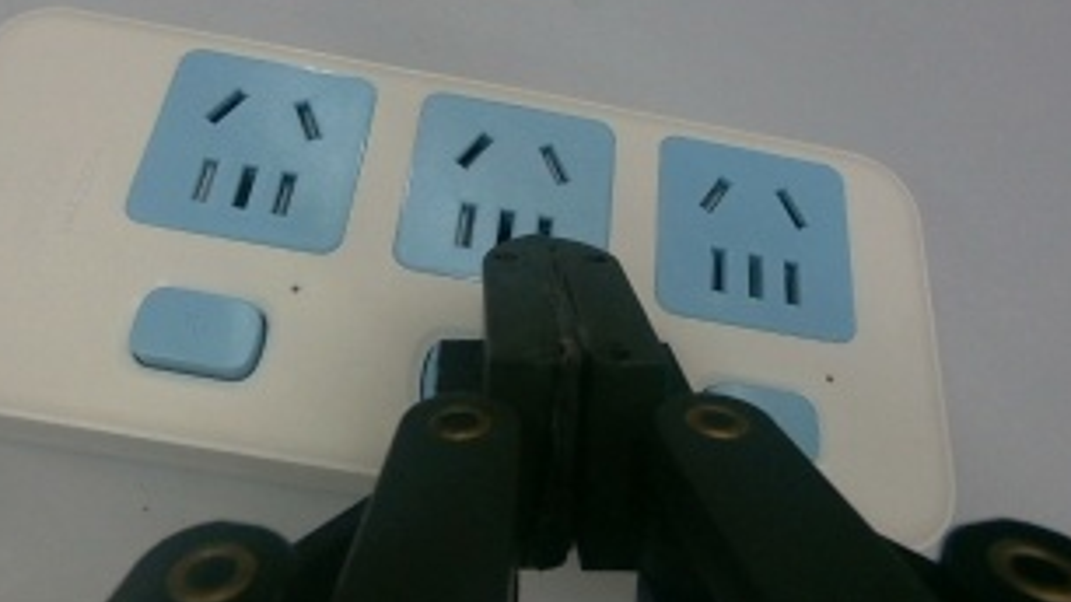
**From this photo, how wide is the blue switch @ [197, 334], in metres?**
Approx. 0.012 metres

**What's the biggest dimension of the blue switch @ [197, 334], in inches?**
Approx. 0.7 inches

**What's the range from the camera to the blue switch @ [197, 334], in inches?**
Approx. 4.3 inches

